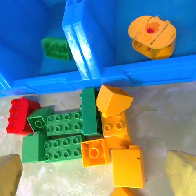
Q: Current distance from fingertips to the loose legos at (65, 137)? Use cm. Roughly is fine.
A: 16cm.
